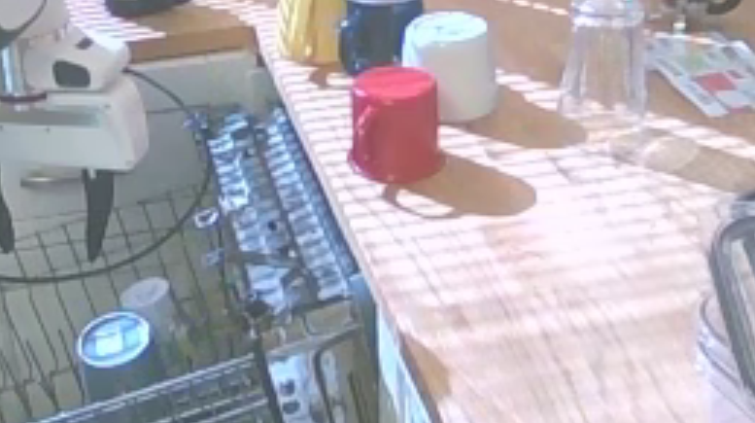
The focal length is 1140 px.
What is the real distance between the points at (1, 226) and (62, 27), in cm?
21.0
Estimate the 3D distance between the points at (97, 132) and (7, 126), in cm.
8.4
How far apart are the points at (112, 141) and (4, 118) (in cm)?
10.0
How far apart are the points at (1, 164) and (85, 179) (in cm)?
9.0
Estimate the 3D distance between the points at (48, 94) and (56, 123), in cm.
2.7
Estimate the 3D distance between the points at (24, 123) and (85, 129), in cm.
5.7
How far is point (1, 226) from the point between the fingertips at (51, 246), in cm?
4.8
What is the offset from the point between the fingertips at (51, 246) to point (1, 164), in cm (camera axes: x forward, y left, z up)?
-1.5, 4.1, 7.6
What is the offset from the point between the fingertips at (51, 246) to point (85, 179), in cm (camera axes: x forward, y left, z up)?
-5.0, -4.1, 6.6
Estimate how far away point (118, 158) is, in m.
0.966
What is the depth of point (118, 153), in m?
0.964
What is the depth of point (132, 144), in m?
0.959
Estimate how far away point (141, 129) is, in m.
0.976
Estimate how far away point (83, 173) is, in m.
0.989
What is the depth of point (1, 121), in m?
0.982
